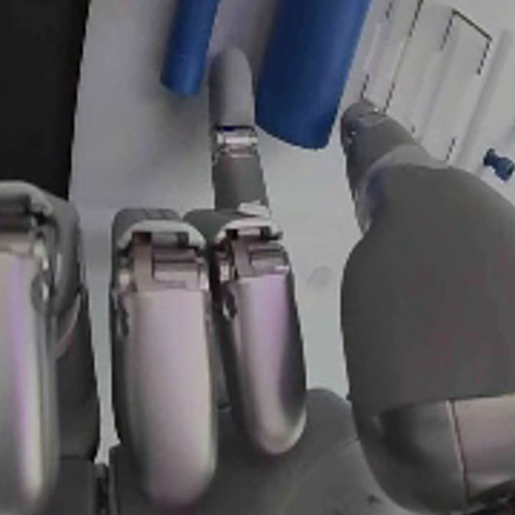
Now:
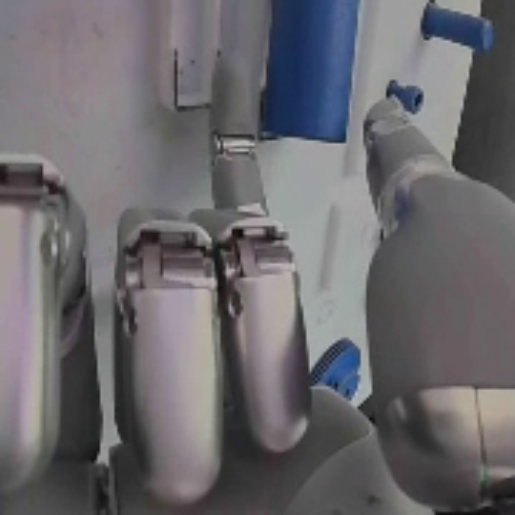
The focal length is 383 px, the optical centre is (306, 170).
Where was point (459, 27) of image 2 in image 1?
out of view
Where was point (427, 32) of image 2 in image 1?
out of view
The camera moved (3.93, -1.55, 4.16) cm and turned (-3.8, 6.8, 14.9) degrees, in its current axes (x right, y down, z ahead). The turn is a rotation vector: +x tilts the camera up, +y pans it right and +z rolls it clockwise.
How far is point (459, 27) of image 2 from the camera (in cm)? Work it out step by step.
Same point in image 1: out of view, so can't triangulate
Depth by eye ≈ 20.8 cm
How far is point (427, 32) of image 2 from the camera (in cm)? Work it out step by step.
Same point in image 1: out of view, so can't triangulate
Depth by eye ≈ 22.7 cm
